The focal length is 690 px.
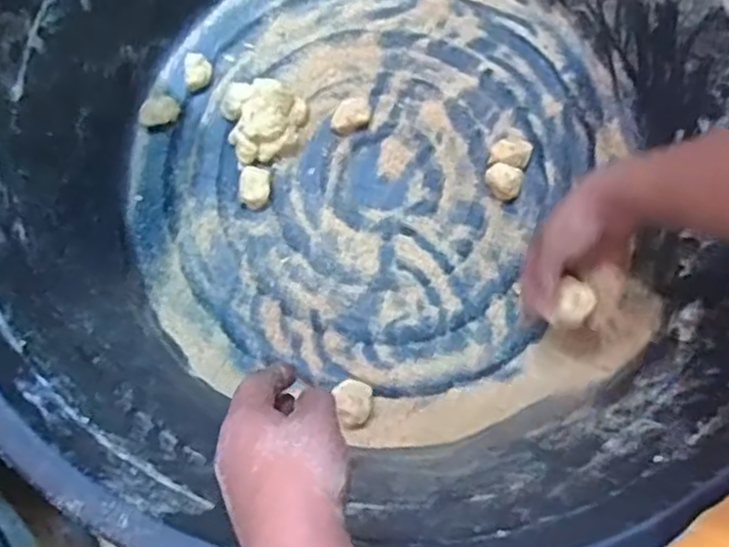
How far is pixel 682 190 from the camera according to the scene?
1.548 feet

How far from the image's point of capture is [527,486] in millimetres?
504

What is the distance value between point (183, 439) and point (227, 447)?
185 millimetres

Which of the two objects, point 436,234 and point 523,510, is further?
point 436,234

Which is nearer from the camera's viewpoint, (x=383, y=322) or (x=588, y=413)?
(x=588, y=413)

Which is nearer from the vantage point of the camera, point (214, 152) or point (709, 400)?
point (709, 400)

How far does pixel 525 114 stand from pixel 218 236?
1.143 ft

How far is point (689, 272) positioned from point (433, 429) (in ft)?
0.903

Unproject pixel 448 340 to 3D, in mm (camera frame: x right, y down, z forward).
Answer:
(84, 66, 688)

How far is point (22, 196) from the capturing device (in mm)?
548

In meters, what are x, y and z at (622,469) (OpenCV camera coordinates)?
(0.177, 0.134, 0.473)

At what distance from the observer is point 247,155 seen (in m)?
0.704

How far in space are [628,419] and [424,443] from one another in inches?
8.02

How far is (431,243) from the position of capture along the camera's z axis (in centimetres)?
70.8

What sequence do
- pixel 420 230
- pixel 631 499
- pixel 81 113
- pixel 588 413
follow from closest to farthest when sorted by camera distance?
pixel 631 499
pixel 588 413
pixel 81 113
pixel 420 230

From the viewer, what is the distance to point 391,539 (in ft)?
1.493

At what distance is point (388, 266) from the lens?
701 millimetres

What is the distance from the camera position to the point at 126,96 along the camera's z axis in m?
0.705

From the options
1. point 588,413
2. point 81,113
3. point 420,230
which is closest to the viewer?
point 588,413

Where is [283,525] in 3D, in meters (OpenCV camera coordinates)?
(-0.035, 0.107, 0.294)

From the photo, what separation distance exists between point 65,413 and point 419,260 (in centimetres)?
37.2

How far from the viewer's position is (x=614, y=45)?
71.7 cm

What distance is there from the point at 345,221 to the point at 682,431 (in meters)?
0.371
